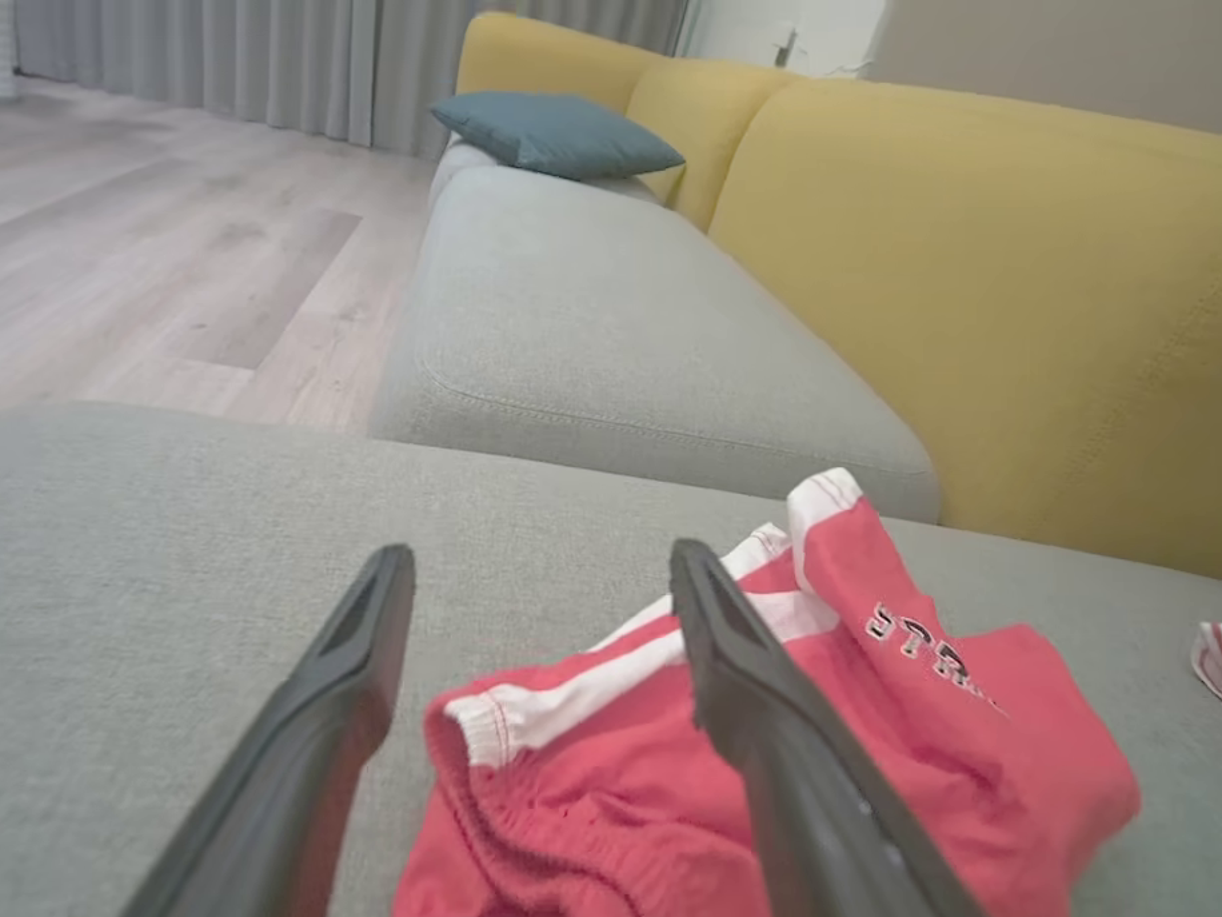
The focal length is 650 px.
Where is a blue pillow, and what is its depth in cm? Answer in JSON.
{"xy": [558, 135], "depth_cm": 146.1}
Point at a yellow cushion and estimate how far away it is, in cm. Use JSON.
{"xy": [1091, 282], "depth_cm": 56.2}
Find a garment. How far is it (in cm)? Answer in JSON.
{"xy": [582, 849], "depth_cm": 16.8}
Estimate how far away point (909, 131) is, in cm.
86.9
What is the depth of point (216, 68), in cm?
303.7
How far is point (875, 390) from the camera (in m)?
0.81
